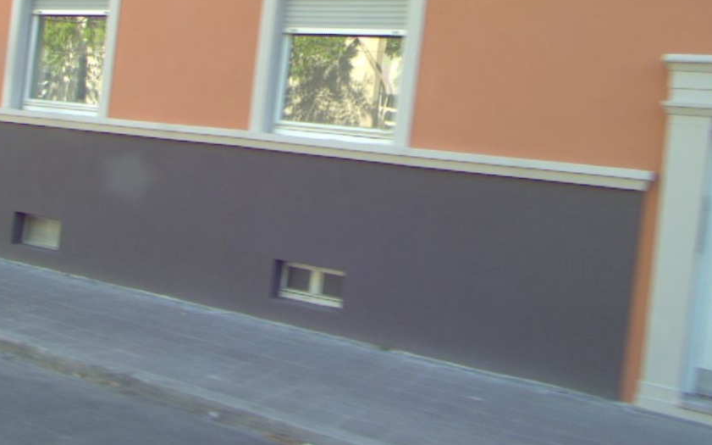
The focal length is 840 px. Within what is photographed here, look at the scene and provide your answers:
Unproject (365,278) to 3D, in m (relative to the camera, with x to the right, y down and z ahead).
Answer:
(0.07, 0.51, 8.05)

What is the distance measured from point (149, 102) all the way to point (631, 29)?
16.1ft

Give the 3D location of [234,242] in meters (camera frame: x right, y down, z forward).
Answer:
(-1.26, 0.20, 8.60)

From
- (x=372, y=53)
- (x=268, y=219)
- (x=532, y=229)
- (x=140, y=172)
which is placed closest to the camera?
(x=532, y=229)

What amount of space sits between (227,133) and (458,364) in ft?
10.4

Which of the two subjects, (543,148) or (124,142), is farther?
(124,142)

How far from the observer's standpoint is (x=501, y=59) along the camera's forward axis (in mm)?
7650

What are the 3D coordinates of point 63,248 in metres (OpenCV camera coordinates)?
(-3.43, 0.30, 9.46)

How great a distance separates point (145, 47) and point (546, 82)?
14.3 feet

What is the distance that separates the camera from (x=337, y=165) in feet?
26.8

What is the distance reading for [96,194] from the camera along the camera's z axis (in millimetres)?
9309

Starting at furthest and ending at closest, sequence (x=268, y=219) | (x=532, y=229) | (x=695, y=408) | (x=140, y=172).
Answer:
(x=140, y=172) → (x=268, y=219) → (x=532, y=229) → (x=695, y=408)

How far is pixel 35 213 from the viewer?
9.66 meters

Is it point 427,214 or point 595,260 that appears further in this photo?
point 427,214

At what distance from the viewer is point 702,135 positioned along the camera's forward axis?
6.97 m

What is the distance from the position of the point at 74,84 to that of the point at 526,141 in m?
5.92

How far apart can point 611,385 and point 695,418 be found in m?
0.62

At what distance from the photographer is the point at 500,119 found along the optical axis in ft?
25.1

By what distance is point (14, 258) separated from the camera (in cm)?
976

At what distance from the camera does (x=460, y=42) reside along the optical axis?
777 centimetres

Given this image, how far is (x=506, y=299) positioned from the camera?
7566mm

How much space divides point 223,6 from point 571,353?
4.72 meters
